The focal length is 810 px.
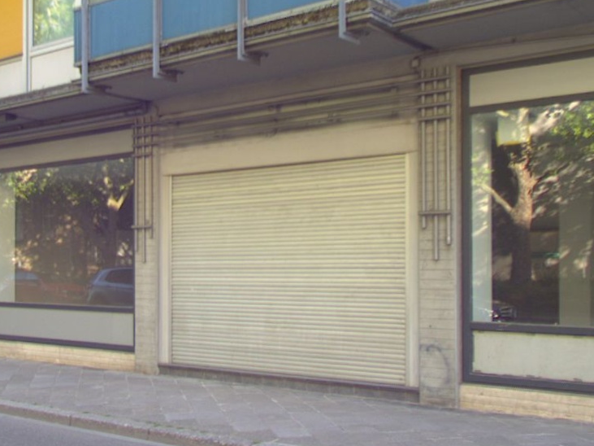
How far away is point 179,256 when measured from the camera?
10.5 m

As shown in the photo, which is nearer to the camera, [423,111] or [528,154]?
[423,111]

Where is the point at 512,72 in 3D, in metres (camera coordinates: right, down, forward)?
(2.03, -1.40, 8.44)

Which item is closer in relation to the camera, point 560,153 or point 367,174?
point 367,174

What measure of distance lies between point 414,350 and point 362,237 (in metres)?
1.30

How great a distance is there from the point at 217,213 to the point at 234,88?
4.95ft

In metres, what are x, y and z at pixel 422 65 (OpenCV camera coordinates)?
(1.24, -1.56, 8.76)

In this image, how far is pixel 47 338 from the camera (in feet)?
38.7

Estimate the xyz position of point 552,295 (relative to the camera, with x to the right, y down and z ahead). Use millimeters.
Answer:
(5238, 1513, 18302)

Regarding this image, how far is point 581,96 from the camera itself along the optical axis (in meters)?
8.12

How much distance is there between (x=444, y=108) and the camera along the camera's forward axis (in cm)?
866

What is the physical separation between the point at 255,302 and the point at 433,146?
2.76 meters

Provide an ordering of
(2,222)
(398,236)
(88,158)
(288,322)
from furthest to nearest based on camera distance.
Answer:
(2,222) → (88,158) → (288,322) → (398,236)

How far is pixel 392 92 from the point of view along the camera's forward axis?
357 inches

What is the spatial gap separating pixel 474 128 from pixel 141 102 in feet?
14.4

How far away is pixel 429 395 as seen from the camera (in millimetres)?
8611

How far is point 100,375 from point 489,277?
200 inches

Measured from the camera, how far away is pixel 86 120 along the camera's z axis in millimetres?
11152

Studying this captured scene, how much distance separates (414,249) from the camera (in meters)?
8.84

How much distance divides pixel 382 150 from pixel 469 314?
191 cm

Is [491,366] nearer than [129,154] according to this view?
Yes

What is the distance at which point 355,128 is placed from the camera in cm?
926

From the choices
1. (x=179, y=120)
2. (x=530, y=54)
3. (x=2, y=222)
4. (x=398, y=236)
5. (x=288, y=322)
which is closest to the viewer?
(x=530, y=54)
